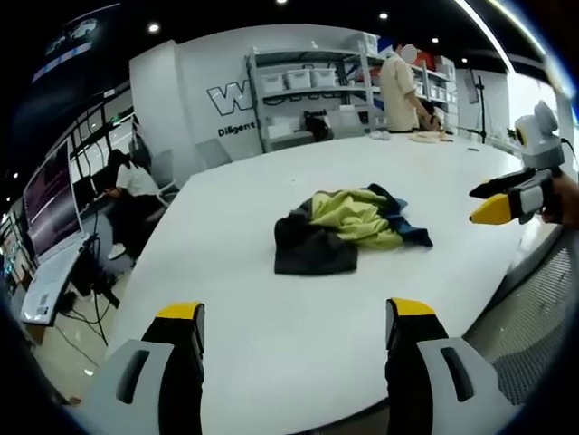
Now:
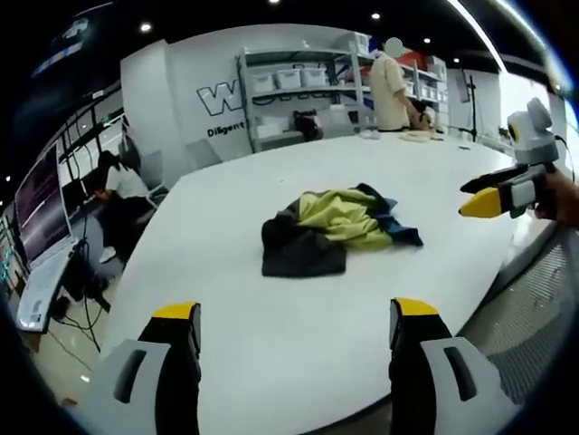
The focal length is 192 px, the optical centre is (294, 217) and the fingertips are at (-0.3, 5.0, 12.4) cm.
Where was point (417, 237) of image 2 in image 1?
[427, 238]
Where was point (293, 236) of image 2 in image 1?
[306, 234]
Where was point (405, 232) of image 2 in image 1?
[415, 232]
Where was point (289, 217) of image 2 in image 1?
[301, 215]
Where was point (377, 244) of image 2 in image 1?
[388, 243]
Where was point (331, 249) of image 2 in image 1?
[343, 248]
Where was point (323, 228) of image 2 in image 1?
[335, 227]
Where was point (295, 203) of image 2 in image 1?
[307, 202]
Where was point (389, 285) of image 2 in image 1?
[398, 285]
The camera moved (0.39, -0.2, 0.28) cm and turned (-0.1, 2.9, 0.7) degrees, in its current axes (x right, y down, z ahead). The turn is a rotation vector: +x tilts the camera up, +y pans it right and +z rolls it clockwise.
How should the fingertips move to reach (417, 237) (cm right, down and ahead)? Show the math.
In image 1: (427, 238)
Lens distortion: too large to triangulate
Depth by eye ≈ 27.1 cm
Right of the camera ≈ 20.5 cm
Down from the camera ≈ 3.4 cm
From the fingertips = (right, down, depth) - fingertips = (20.5, 3.4, 27.1) - (-0.3, 5.0, 12.4) = (20.8, -1.6, 14.7) cm
If I closed now, would that point be between the fingertips? no
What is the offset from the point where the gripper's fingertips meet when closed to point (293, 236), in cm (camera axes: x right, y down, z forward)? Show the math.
In image 1: (306, 234)
Lens distortion: small
With the camera's turn undone = (306, 234) rotated by (0.1, -2.9, -0.7) degrees = (296, 234)
Parallax in x = 296 - 293 = 3 px, too small to triangulate
Depth by eye ≈ 30.6 cm
Right of the camera = (x - centre x) × depth / focal length = (293 - 294) × 30.6 / 192 = -0.2 cm
Down from the camera = (y - centre y) × depth / focal length = (236 - 217) × 30.6 / 192 = 3.0 cm
From the fingertips = (right, down, depth) - fingertips = (-0.2, 3.0, 30.6) - (-0.3, 5.0, 12.4) = (0.1, -2.0, 18.2) cm
If I closed now, would that point be between the fingertips? no
